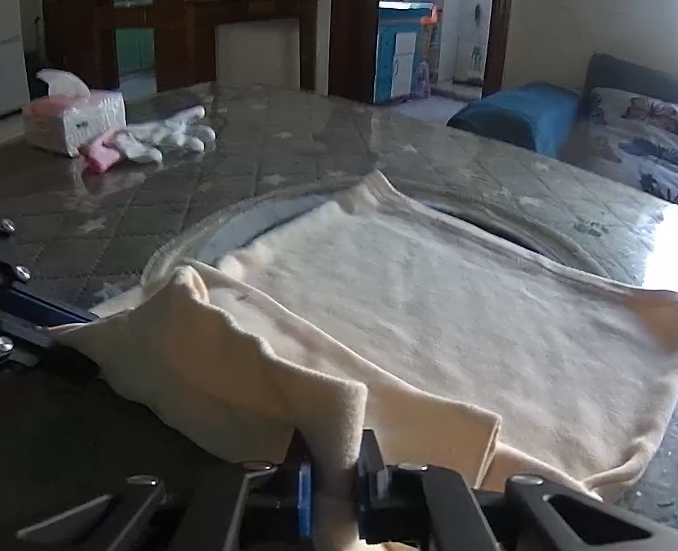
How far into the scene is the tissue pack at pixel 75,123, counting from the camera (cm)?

51.6 centimetres

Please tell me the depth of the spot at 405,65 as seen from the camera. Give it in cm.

329.1 centimetres

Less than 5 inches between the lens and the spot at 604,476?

No

